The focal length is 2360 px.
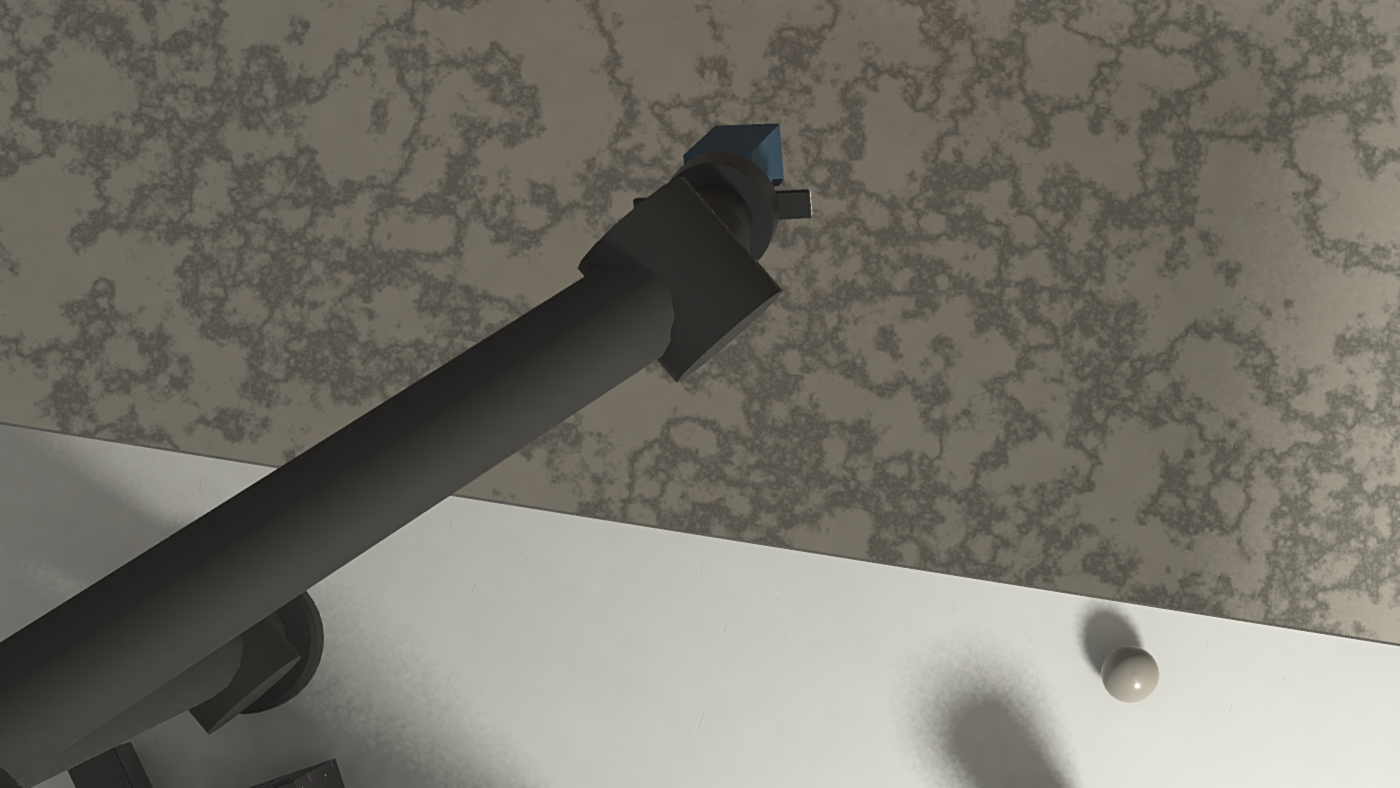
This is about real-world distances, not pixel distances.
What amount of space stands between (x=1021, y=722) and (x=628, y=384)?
2.823ft

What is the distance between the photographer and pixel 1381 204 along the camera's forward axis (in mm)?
2443

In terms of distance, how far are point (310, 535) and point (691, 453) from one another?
1.278 meters

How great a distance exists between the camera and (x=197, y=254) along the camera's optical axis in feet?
8.009

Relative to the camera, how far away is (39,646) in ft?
3.621

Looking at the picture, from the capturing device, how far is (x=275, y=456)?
242.7 centimetres

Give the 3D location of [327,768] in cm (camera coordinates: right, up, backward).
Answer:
(-25.5, -25.6, -161.7)

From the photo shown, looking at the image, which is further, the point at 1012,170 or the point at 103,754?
the point at 1012,170

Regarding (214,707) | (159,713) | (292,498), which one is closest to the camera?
(292,498)

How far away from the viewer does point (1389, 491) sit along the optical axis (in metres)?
2.423

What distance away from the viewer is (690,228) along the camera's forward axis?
1274 millimetres

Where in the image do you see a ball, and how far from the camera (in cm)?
(1130,674), 162.4 cm

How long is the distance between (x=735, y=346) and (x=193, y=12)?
663 mm

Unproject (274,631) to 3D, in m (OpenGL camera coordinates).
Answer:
(-0.274, -0.153, -1.524)

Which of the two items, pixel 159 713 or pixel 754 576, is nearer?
pixel 159 713

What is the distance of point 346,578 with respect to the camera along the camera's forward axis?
1669 mm

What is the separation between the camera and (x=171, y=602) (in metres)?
1.127

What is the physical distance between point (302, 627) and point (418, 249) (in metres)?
0.867
